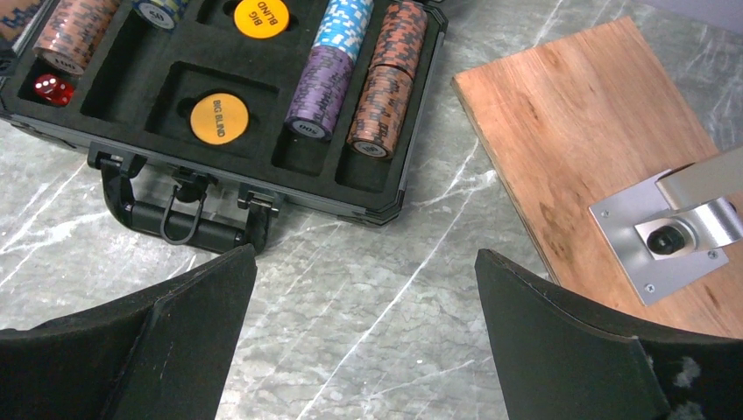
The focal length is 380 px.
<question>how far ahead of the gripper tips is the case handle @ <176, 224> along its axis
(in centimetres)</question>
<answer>~10.7 centimeters</answer>
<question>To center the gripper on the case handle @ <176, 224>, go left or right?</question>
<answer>left</answer>
